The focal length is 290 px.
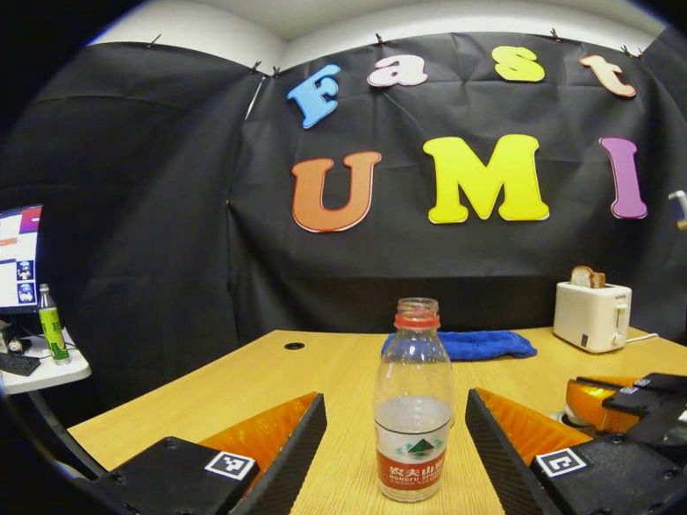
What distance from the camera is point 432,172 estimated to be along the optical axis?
687 mm

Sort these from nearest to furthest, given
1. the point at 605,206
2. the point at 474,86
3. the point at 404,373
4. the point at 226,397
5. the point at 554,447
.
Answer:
1. the point at 554,447
2. the point at 404,373
3. the point at 226,397
4. the point at 605,206
5. the point at 474,86

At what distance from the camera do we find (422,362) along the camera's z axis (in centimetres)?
15.3

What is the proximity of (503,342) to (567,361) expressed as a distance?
0.146 m

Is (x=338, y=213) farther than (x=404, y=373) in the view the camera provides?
Yes

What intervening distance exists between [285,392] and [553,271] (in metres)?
0.690

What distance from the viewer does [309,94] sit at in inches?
34.33

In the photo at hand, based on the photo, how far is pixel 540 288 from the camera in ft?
1.911

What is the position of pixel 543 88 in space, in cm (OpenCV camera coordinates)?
(59.7, -67.2, 58.4)

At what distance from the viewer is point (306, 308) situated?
0.808 meters

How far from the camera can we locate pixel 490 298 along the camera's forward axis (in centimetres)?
62.1

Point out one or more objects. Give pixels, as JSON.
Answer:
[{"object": "water bottle", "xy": [413, 403]}]

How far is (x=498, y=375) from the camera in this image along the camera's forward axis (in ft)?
1.245

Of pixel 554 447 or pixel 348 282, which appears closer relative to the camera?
pixel 554 447

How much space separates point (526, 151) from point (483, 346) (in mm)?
600

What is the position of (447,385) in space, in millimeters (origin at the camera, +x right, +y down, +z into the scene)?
(62, 91, 149)

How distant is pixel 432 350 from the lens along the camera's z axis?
6.14 inches

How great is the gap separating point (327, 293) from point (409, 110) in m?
0.655
